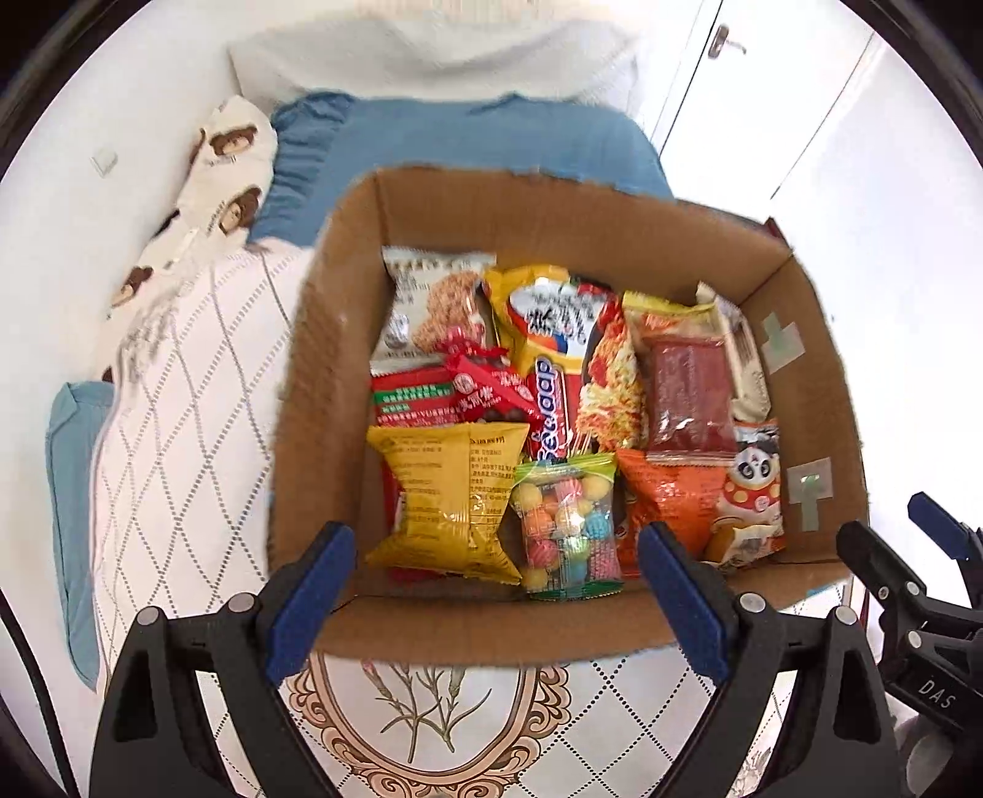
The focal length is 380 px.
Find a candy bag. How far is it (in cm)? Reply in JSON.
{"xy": [448, 525], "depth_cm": 17.2}
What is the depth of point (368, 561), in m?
0.188
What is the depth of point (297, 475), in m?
0.142
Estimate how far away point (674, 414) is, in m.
0.214
